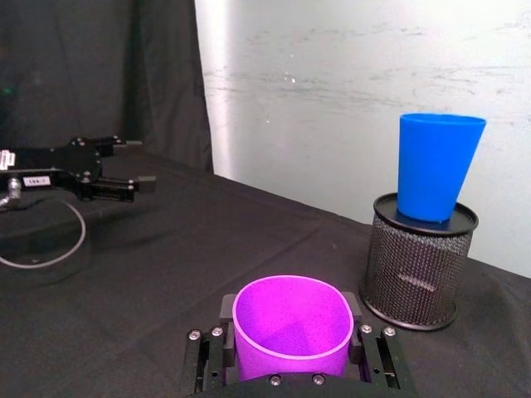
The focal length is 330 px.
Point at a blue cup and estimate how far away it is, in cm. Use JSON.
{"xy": [437, 165], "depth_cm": 24.7}
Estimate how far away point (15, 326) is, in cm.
28.1
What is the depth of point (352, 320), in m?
0.138
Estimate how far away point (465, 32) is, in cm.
57.2
